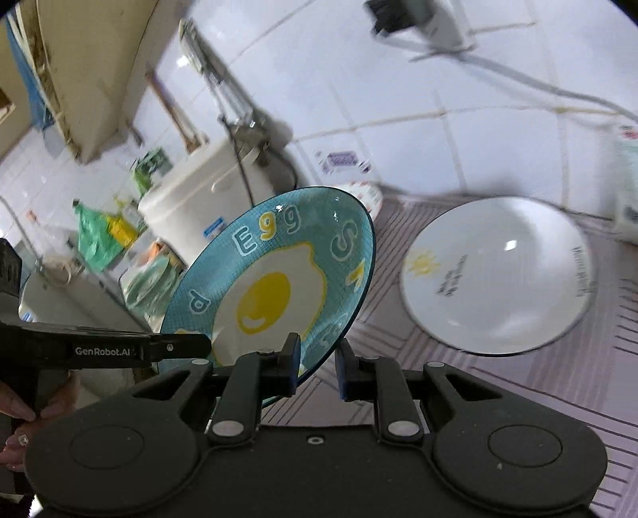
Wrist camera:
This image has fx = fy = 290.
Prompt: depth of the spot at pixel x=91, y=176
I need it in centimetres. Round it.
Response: ~131cm

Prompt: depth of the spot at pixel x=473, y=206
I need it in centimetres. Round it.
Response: ~30cm

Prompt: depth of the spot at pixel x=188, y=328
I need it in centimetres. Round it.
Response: ~22cm

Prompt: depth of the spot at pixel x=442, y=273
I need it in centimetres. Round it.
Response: ~28cm

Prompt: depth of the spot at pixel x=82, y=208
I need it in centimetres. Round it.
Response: ~132cm

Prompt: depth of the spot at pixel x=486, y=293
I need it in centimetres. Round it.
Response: ~24cm

